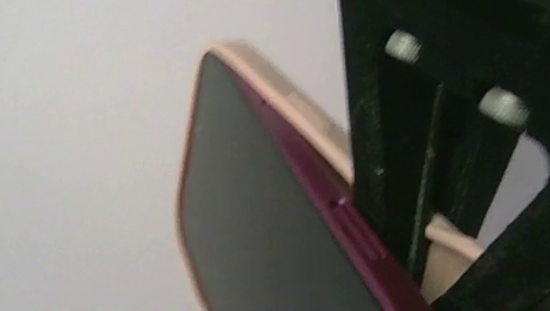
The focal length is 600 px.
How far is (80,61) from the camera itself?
382 millimetres

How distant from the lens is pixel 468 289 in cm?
8.8

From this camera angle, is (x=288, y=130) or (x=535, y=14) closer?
(x=535, y=14)

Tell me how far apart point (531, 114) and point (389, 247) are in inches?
1.71

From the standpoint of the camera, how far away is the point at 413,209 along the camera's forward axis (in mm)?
111

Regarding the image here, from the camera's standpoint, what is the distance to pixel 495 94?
0.079 metres

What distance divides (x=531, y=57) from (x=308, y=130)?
0.242ft

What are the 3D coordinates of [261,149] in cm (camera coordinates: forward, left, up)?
(14.4, 0.3, 0.1)

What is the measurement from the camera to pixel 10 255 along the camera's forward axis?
39.3 cm

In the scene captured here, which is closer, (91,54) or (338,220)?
(338,220)

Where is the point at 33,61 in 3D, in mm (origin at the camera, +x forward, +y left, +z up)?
(383, 157, 61)

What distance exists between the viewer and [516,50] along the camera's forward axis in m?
0.073

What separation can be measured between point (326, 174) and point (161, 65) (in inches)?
10.79

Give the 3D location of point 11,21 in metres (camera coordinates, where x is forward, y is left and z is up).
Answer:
(0.381, 0.171, 0.087)

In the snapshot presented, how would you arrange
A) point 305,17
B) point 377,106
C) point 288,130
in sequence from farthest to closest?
point 305,17 > point 288,130 > point 377,106

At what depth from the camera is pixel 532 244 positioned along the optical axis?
76 millimetres

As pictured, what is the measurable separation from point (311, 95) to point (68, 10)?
6.51 inches

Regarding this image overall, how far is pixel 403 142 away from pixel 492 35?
0.034m

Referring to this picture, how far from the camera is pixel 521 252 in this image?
78 mm

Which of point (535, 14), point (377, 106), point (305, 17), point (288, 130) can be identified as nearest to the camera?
point (535, 14)

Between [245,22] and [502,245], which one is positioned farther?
[245,22]

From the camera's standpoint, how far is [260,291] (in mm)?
146

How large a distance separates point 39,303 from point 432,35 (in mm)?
378
